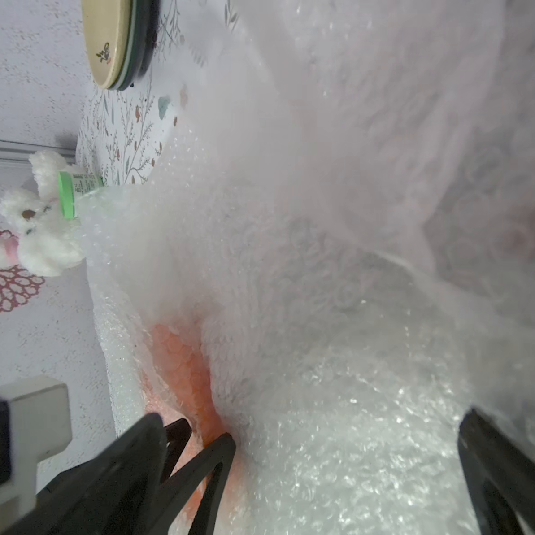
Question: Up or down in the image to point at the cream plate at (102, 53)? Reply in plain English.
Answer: Aiming the end effector at the cream plate at (102, 53) requires, in the camera image, a move up.

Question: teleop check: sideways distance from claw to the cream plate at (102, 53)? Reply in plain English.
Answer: Measured left/right from the fingertips, the cream plate at (102, 53) sits 222 mm left.

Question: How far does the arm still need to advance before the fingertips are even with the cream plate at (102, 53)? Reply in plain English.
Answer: Along where the gripper points, the separation between its tips and the cream plate at (102, 53) is 307 mm.

